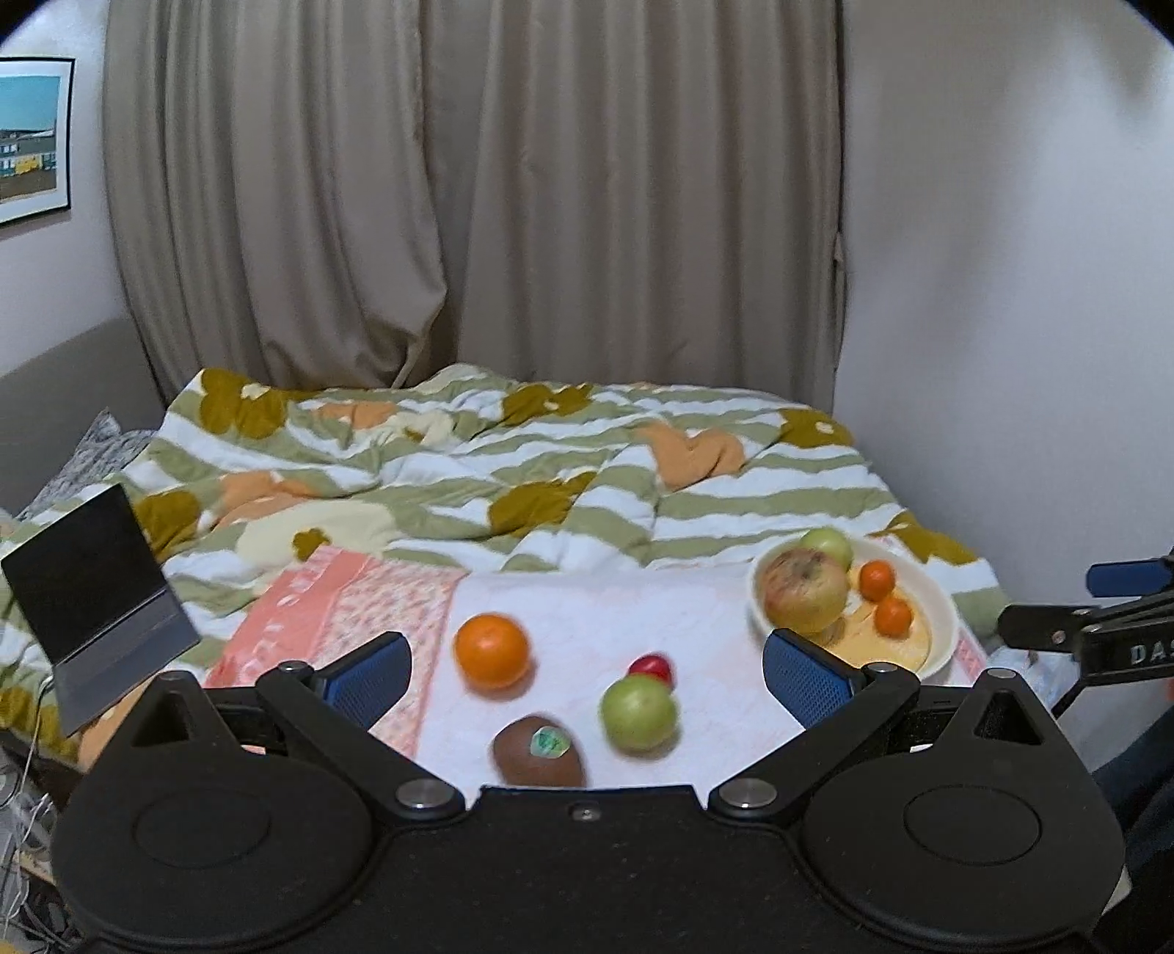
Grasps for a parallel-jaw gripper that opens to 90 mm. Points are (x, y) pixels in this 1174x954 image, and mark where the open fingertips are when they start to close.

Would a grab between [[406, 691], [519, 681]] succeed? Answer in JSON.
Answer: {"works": false, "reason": "slips"}

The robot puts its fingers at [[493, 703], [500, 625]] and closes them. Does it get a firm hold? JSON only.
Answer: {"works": true}

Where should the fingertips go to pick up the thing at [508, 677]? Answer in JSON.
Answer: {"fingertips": [[445, 643], [550, 673]]}

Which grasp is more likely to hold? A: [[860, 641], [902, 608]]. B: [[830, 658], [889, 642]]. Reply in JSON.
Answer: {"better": "A", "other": "finger_hits_object"}

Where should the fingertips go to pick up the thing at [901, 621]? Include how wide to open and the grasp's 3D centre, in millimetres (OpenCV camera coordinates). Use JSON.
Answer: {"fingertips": [[852, 614], [925, 638]], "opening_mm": 74, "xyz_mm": [267, 102, 430]}

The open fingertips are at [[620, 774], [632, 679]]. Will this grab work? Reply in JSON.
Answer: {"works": true}

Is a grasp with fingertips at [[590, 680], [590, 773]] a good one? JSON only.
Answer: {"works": false, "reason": "slips"}

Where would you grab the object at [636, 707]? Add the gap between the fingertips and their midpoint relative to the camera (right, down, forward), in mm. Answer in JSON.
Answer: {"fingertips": [[591, 703], [688, 740]], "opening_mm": 73, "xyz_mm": [34, 143, 354]}

